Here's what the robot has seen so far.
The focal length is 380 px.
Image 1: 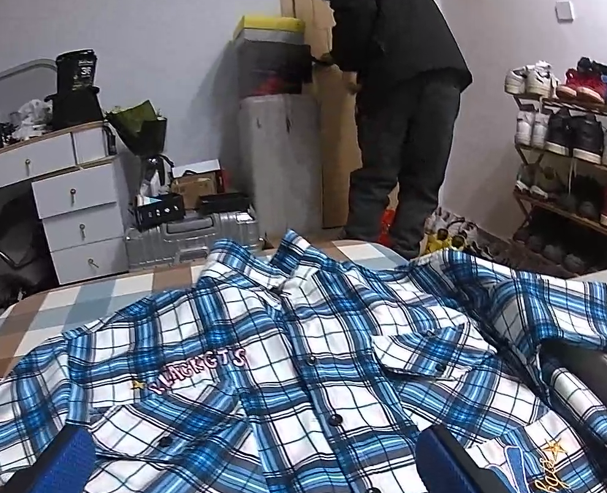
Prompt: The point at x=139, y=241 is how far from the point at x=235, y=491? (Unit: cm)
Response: 107.7 centimeters

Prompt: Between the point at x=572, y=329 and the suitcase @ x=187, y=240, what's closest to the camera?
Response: the point at x=572, y=329

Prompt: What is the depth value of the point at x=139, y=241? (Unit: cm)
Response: 115.0 centimeters

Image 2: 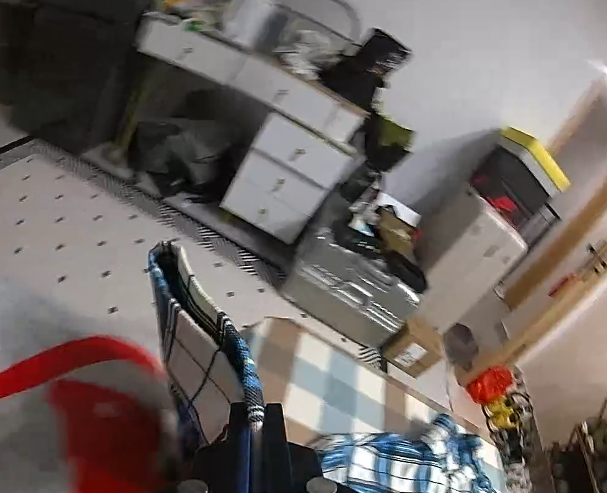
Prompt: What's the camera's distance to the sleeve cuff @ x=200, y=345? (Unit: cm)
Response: 13.8 centimeters

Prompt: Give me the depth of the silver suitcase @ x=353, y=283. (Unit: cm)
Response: 131.4 centimeters

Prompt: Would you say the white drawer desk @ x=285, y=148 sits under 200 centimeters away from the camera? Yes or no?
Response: yes

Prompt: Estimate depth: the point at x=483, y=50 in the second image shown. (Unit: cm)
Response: 140.0 centimeters

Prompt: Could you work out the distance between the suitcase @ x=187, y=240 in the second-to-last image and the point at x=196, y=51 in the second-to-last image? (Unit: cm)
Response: 95.0 centimeters

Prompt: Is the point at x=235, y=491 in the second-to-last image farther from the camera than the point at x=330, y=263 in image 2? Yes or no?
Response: no

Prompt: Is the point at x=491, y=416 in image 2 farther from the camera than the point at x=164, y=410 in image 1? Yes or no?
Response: yes

